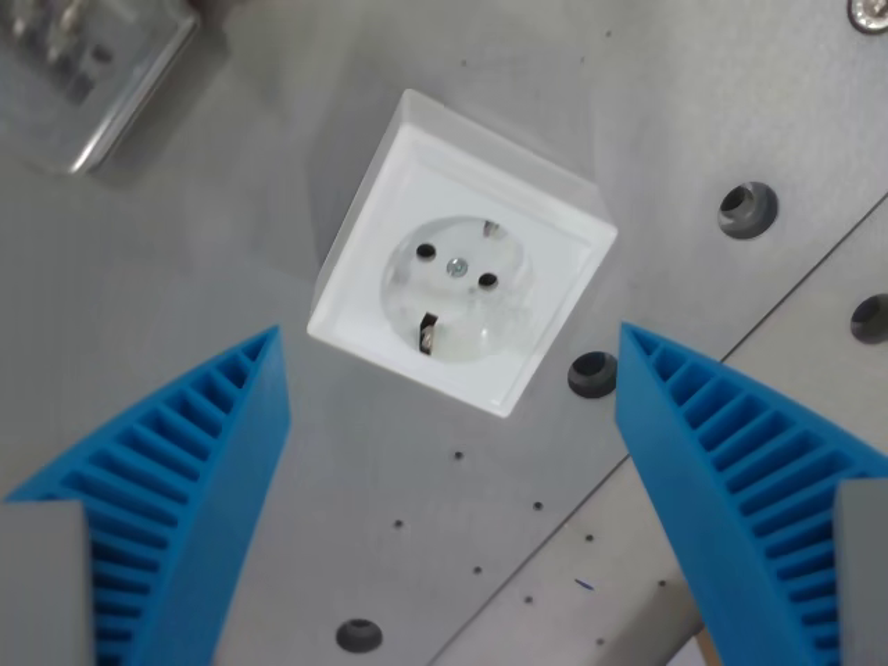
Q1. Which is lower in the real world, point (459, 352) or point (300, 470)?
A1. It's point (300, 470).

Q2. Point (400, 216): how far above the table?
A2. Its height is 2.0 inches.

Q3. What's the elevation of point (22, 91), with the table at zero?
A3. It's 0.9 inches up.

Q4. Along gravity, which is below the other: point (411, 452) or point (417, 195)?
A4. Point (411, 452) is lower.

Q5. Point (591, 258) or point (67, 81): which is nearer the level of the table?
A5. Point (67, 81) is lower.

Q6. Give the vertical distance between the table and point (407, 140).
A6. It's 1.8 inches up.

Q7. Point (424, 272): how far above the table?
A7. It's 1.3 inches up.

